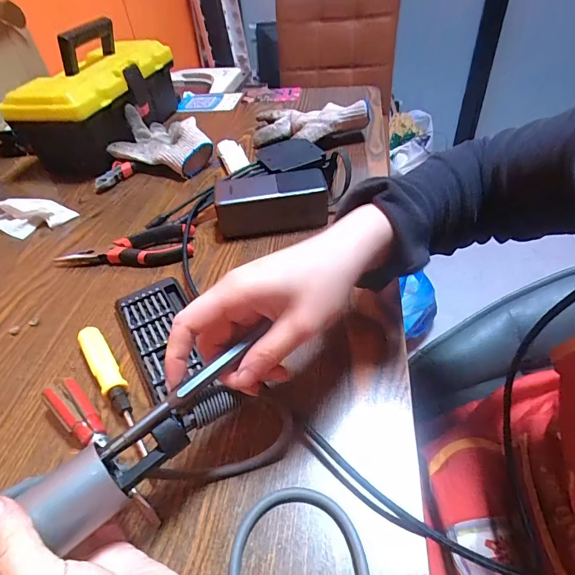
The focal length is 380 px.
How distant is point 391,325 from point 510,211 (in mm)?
136

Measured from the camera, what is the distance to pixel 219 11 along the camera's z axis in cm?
176.2

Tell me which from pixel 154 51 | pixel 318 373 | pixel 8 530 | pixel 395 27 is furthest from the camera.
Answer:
pixel 395 27

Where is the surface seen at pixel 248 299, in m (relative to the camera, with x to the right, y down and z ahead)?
(-0.022, 0.007, 0.215)

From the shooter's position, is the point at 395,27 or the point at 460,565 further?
the point at 395,27

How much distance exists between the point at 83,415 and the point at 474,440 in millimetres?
376

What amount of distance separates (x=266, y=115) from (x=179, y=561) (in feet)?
2.094

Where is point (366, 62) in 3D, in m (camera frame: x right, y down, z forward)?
(0.236, -0.674, 1.152)

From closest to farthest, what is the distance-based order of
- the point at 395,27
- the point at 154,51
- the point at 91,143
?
the point at 91,143
the point at 154,51
the point at 395,27

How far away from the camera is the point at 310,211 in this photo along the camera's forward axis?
451 millimetres

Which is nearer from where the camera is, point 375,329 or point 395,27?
point 375,329

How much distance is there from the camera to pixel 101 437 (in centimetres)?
28.1

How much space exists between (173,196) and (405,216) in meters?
0.372

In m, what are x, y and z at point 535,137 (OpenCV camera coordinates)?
(0.185, -0.112, 0.288)

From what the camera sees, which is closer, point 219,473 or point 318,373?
point 219,473

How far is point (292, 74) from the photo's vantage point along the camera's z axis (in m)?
1.273

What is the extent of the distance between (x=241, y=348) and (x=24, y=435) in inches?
8.03

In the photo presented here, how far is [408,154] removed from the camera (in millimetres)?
1514

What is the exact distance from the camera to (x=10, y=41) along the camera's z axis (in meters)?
0.739

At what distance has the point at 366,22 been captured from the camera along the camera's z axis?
36.94 inches

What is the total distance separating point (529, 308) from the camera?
0.520m

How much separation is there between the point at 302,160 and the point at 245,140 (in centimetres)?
21.6

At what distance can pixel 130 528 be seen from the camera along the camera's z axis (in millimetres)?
248
